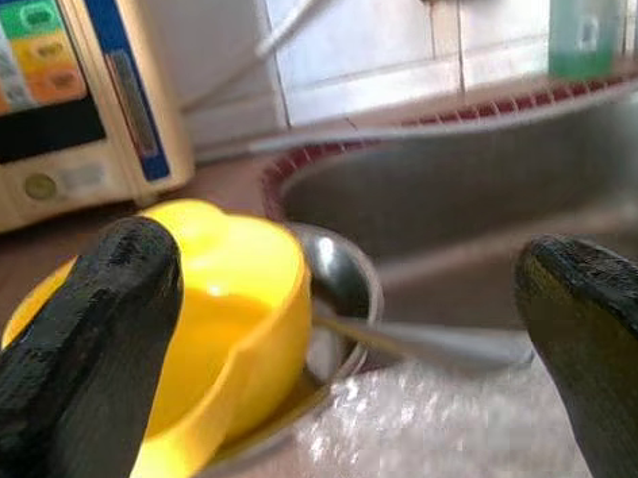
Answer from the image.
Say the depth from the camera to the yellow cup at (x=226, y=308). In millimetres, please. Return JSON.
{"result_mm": 247}
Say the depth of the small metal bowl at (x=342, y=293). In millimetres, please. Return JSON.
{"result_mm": 251}
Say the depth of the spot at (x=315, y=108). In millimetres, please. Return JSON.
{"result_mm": 561}
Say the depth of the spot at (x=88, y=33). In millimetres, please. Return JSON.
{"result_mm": 341}
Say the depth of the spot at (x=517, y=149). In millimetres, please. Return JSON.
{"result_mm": 522}
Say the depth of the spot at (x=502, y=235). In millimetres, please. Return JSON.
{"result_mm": 558}
